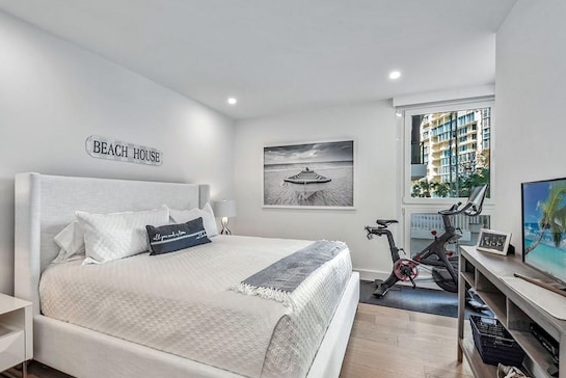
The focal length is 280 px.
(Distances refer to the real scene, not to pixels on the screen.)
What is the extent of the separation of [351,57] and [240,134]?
2.54 metres

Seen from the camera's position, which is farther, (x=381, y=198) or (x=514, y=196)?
(x=381, y=198)

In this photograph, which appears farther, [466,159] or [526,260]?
[466,159]

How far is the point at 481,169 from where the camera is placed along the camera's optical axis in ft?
12.0

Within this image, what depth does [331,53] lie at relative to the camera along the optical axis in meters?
2.68

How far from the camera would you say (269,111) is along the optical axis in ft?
14.7

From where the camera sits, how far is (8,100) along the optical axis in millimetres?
1993

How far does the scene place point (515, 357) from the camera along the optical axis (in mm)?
1658

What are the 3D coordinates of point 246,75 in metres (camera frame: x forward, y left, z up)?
(3.12, 0.41, 1.26)

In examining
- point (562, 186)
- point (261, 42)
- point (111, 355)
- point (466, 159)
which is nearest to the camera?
point (562, 186)

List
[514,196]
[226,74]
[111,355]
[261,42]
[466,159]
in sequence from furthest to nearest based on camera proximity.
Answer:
[466,159], [226,74], [261,42], [514,196], [111,355]

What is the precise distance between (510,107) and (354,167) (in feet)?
7.17

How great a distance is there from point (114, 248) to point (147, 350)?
0.98 metres

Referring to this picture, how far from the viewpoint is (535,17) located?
177cm

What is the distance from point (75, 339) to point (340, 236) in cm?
335

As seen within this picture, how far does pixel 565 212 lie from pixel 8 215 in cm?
330

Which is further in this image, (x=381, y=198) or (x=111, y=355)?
(x=381, y=198)

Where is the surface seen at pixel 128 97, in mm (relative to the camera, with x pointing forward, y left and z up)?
(2912, 1642, 967)

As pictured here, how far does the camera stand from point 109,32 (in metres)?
2.26

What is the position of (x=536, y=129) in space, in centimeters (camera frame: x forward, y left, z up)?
(174, -149, 35)

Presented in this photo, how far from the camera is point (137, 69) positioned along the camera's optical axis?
9.52 feet

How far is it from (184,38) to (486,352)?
313 centimetres

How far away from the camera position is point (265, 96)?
3.77 meters
